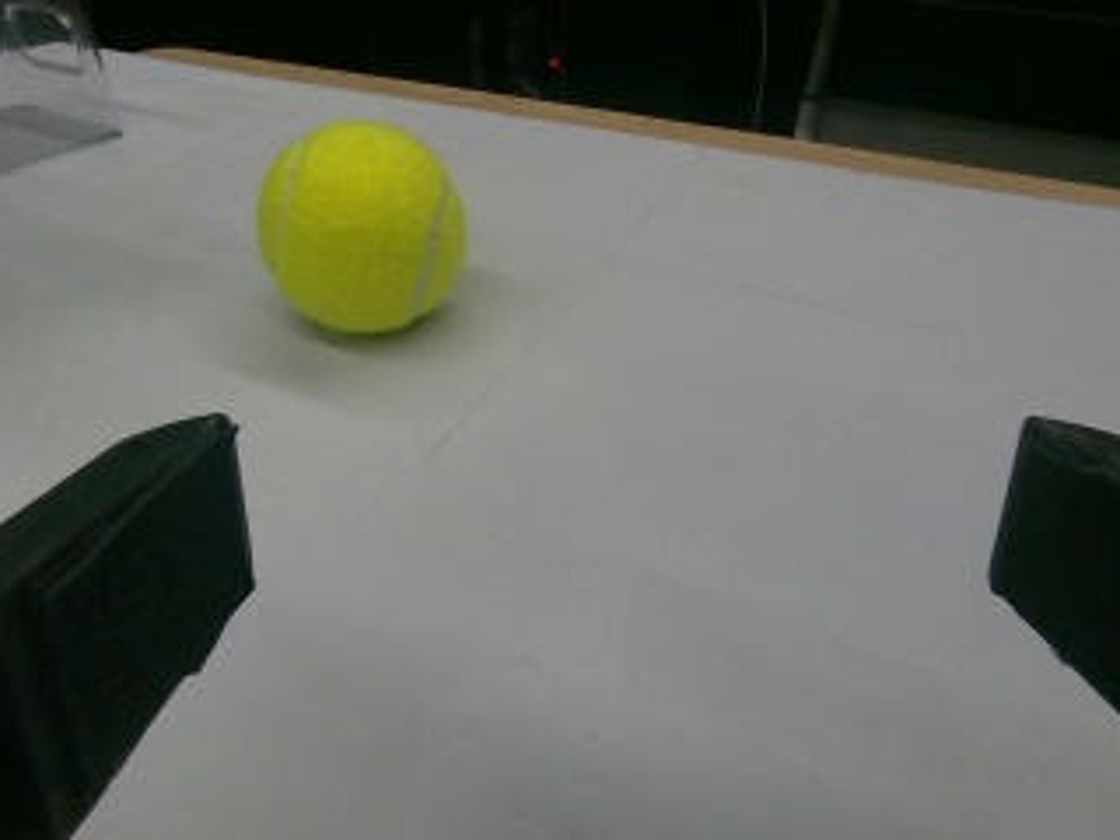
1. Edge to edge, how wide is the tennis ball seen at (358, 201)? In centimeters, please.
Looks like 6.2 cm.
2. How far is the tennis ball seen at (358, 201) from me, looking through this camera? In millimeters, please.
Roughly 216 mm from the viewpoint.
